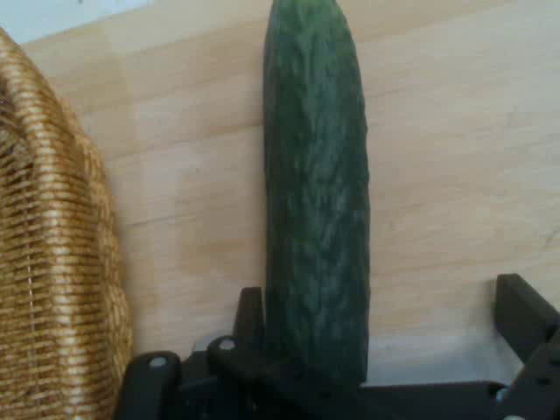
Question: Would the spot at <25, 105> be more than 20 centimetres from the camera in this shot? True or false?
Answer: False.

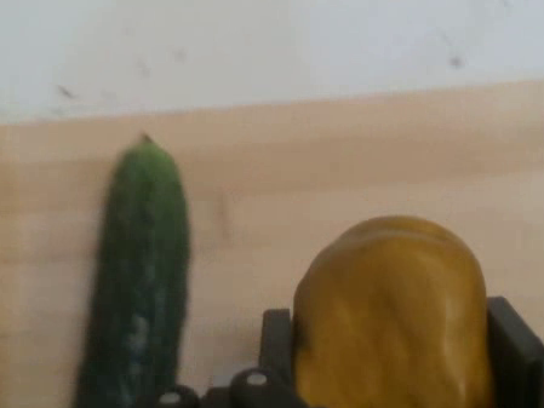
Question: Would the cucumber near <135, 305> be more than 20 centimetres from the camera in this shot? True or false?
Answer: True.

